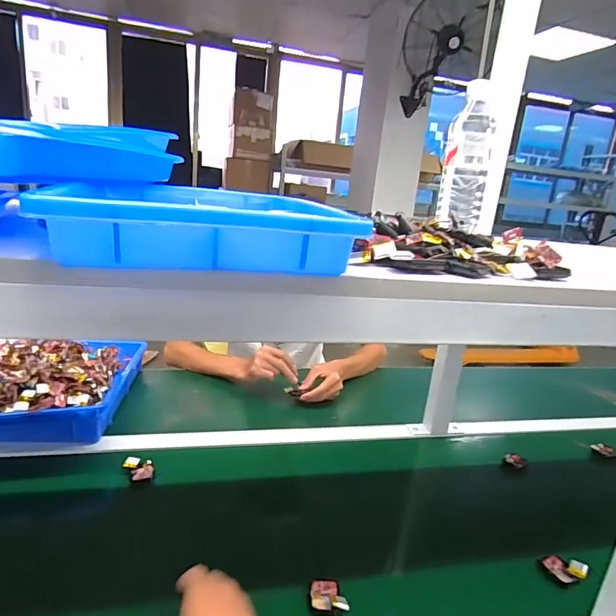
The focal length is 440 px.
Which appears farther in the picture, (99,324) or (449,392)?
(449,392)

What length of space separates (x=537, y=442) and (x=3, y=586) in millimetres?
1023

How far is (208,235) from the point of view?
0.286 metres

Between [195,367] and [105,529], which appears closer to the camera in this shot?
[105,529]

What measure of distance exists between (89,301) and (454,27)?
2.347m

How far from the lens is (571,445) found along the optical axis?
3.010ft

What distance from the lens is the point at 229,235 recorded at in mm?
291

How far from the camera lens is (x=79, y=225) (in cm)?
25.8

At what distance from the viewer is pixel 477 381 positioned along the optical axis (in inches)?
53.64

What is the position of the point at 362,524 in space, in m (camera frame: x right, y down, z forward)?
(0.126, 0.505, 1.017)

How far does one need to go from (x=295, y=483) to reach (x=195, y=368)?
14.46 inches

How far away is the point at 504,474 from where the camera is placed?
2.644 feet

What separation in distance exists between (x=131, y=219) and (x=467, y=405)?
135.4 centimetres

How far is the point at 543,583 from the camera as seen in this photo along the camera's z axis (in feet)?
1.894

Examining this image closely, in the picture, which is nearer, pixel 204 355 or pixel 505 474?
pixel 505 474

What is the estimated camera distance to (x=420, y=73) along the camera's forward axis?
2.306 m

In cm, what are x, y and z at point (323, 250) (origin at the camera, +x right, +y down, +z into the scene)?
(1.1, -4.3, 32.2)

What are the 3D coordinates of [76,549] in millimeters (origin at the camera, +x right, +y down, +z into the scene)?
(-341, 356, 643)

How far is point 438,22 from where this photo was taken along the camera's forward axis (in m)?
2.102

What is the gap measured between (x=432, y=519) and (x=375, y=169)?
2.128 meters

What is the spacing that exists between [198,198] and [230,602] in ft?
1.356

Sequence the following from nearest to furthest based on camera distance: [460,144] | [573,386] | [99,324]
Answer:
1. [99,324]
2. [460,144]
3. [573,386]

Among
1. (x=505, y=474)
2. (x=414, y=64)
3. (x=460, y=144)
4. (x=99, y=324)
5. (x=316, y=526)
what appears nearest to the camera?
(x=99, y=324)
